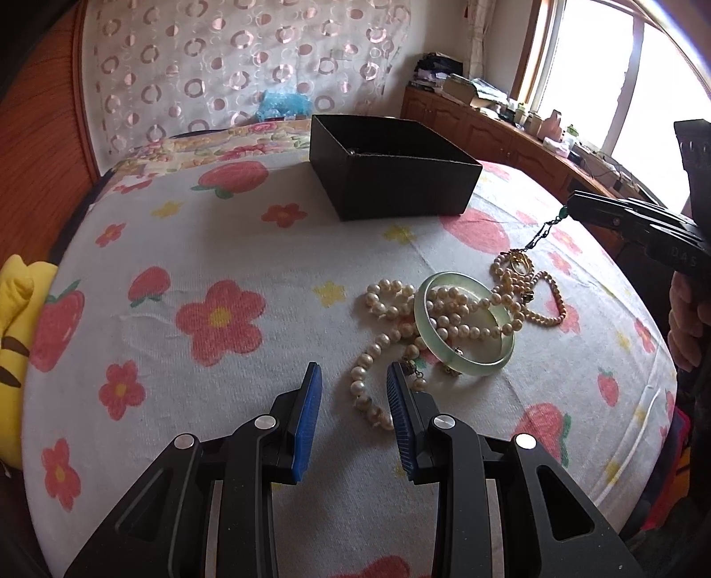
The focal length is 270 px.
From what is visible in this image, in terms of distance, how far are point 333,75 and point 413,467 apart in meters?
2.21

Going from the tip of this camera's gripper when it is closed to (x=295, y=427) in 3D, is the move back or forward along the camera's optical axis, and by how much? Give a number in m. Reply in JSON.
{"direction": "back", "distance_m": 0.054}

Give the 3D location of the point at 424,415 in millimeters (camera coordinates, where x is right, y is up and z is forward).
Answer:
(23, -37, 82)

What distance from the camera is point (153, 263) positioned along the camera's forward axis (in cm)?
16.0

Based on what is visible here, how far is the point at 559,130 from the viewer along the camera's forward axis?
1.00m

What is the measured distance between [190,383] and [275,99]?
2.07 m

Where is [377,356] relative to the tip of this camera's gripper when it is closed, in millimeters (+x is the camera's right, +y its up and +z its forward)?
(12, 7, 9)

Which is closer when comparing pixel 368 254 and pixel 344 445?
pixel 344 445

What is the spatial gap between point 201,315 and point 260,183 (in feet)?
0.51

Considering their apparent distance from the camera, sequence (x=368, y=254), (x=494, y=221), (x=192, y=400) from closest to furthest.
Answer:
(x=192, y=400), (x=368, y=254), (x=494, y=221)

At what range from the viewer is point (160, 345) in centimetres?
12.5

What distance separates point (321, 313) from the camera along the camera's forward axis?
154 mm

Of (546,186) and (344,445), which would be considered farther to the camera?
(546,186)

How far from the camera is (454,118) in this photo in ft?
4.70

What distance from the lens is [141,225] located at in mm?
185

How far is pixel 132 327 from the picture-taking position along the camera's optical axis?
0.13 m

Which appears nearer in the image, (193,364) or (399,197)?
(193,364)

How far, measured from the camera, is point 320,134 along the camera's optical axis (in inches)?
8.68

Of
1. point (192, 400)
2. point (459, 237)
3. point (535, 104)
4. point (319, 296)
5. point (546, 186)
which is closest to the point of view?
point (192, 400)

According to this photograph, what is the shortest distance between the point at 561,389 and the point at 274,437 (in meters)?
0.18

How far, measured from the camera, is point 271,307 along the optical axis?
5.99 inches

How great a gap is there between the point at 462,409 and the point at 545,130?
5.865ft

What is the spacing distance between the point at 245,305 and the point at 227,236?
2.72 inches

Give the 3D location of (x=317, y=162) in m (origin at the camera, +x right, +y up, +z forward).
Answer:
(-0.037, 0.138, 0.243)

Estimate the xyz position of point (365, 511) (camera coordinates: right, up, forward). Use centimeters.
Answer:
(0.4, -9.0, 9.3)

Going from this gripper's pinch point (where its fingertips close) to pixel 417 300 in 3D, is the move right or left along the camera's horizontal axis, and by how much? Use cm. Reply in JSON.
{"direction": "right", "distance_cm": 3.5}

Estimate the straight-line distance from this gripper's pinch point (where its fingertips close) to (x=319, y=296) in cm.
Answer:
5.3
